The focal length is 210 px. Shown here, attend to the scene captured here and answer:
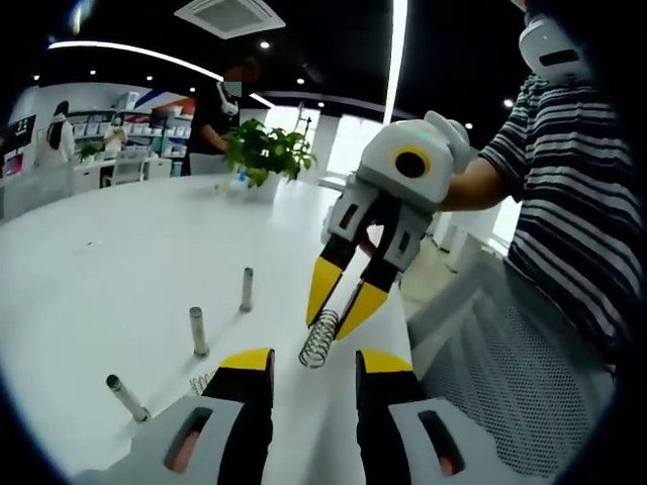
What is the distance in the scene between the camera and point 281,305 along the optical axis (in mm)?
279

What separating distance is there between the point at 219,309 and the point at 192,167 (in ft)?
4.39

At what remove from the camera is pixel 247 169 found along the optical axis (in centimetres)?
74.6

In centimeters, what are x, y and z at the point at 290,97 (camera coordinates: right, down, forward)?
(-73.7, -386.7, 437.2)

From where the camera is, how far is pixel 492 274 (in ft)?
0.73

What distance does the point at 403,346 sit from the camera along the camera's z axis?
25.3cm

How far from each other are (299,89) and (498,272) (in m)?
5.36

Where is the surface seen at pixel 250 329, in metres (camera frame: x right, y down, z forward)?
(-0.080, 0.091, 0.224)

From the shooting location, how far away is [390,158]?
14.0 centimetres

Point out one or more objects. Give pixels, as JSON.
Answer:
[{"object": "spring", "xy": [318, 341]}]

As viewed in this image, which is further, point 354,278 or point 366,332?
point 354,278

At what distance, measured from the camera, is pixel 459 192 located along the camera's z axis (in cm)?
26.0

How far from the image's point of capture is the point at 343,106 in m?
4.23

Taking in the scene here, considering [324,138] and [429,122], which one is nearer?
[429,122]

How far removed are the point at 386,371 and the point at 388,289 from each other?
0.07 metres

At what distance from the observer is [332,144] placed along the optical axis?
15.432 ft

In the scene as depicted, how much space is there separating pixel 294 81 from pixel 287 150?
441.2cm

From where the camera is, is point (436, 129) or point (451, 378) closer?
point (436, 129)
